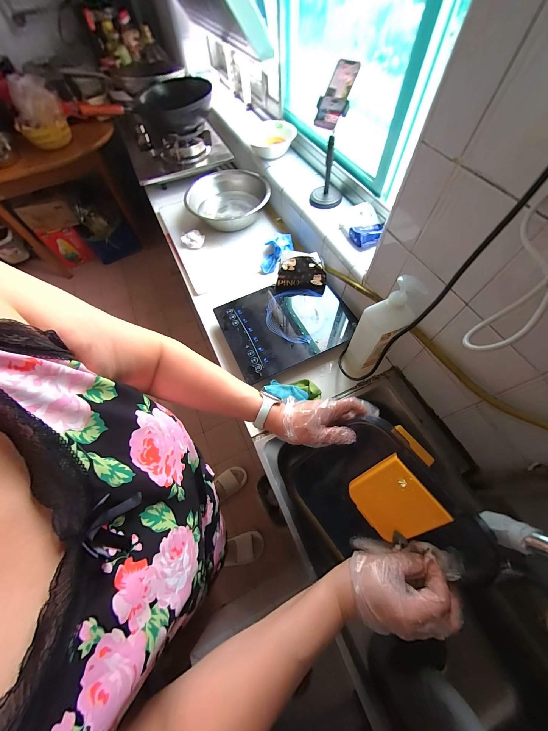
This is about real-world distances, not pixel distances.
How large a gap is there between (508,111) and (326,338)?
1.589 ft

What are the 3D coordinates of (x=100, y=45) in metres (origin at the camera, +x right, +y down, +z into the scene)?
(-0.900, -1.657, 1.263)

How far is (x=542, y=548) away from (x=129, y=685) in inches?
15.57

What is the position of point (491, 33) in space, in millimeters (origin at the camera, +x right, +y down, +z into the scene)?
(261, -398, 292)

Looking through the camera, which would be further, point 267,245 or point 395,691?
point 267,245

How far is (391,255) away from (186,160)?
1.079 m

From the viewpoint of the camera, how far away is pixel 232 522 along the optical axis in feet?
4.025

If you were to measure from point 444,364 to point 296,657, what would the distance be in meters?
0.545

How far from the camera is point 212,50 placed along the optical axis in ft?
3.967

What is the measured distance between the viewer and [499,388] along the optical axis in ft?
1.452

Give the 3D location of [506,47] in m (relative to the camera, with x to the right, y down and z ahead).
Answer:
(0.271, -0.370, 0.284)

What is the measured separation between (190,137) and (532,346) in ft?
4.600

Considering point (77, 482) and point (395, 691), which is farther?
point (395, 691)

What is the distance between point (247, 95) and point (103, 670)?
198.8 centimetres

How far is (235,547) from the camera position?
117.1cm

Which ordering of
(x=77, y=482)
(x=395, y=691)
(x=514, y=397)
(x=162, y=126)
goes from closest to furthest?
1. (x=77, y=482)
2. (x=514, y=397)
3. (x=395, y=691)
4. (x=162, y=126)

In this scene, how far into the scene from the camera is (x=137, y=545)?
0.718ft

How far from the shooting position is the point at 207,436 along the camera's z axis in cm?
138.9

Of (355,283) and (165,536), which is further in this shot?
(355,283)

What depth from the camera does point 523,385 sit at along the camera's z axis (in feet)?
1.325

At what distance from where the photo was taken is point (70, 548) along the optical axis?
17.4cm

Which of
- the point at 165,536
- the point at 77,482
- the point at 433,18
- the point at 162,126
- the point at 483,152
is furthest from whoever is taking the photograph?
the point at 162,126

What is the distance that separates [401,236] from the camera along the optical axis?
1.662ft
